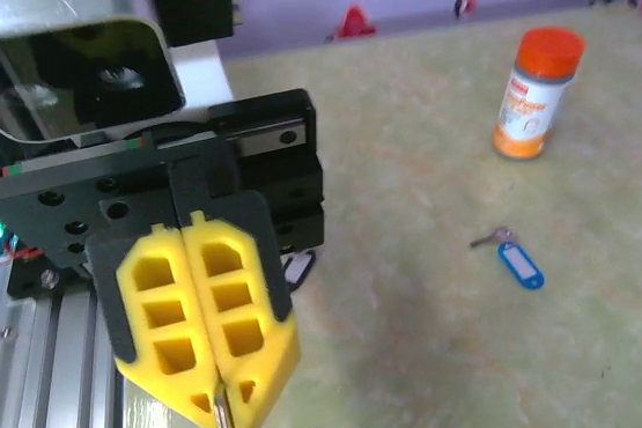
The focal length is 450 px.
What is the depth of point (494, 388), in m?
0.32
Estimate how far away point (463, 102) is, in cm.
51.3
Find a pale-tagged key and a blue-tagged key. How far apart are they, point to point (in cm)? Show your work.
Pale-tagged key: pixel (502, 234), depth ≈ 39.3 cm
Blue-tagged key: pixel (517, 260), depth ≈ 37.3 cm
Offset in the image plane ≈ 2.5 cm
Depth offset = 39.3 - 37.3 = 2.0 cm
Straight-line distance = √(offset in the image plane² + depth offset²) = √(2.5² + 2.0²) = 3.2 cm
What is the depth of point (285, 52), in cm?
58.4
